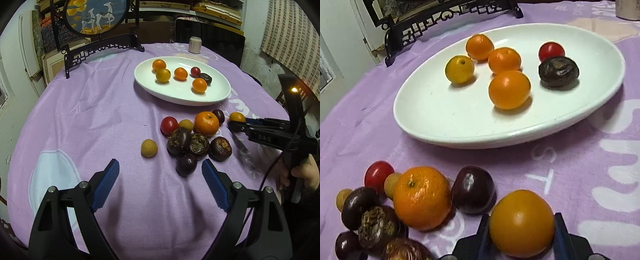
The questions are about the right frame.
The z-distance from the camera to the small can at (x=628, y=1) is 0.32 m.
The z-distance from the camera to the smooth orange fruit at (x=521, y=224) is 0.09 m.
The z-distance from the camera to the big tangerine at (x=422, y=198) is 0.13 m.
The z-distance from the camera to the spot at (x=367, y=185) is 0.17 m.
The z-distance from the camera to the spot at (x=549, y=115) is 0.18 m.
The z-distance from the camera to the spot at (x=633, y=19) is 0.34 m.
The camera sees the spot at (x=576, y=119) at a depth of 0.13 m.
